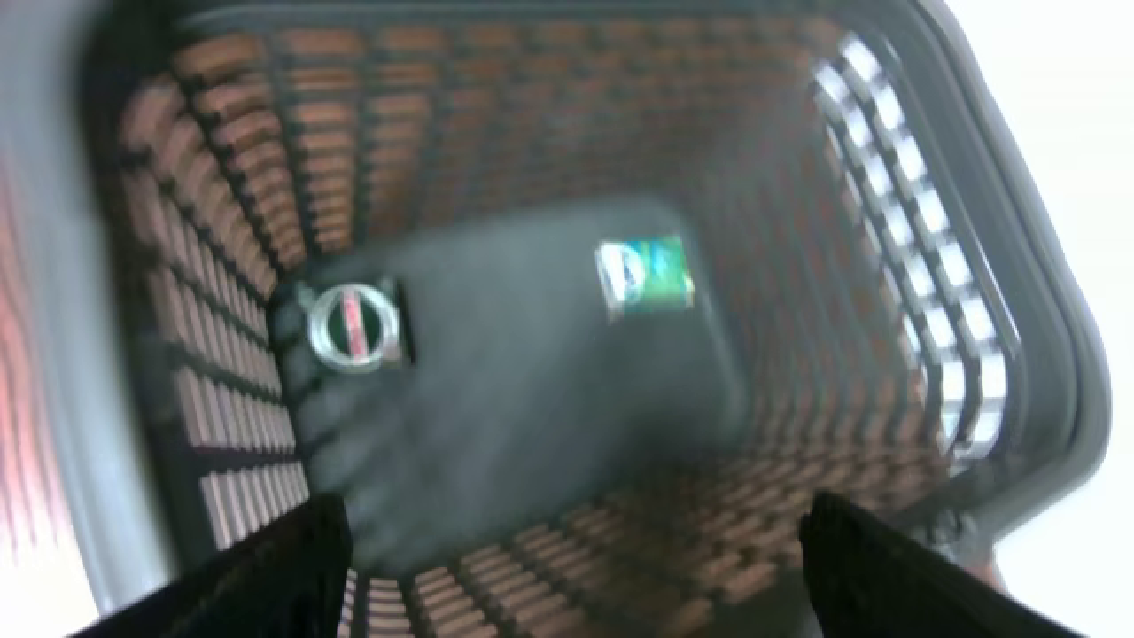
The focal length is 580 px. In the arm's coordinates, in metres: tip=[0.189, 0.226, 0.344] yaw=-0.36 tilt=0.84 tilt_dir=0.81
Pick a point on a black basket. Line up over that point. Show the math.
Black basket: at (312, 132)
Spot straight below the gripper: (370, 502)
Offset right in the picture ≈ -0.060 m
Offset up in the picture ≈ 0.174 m
Picture right, in the arm's axes = (cos(yaw), sin(yaw)) = (cos(-0.36), sin(-0.36)) = (0.936, -0.352)
Picture up, in the arm's axes = (-sin(yaw), cos(yaw)) = (0.352, 0.936)
Move = offset right × picture right + offset up × picture up = -0.060 × (0.936, -0.352) + 0.174 × (0.352, 0.936) = (0.005, 0.184) m
Target = tip + move = (0.189, 0.226) + (0.005, 0.184) = (0.194, 0.410) m
Length of the move = √(0.005² + 0.184²) = 0.184 m
Already lined up (within 0.02 m)? 0.184 ≥ 0.02, so no
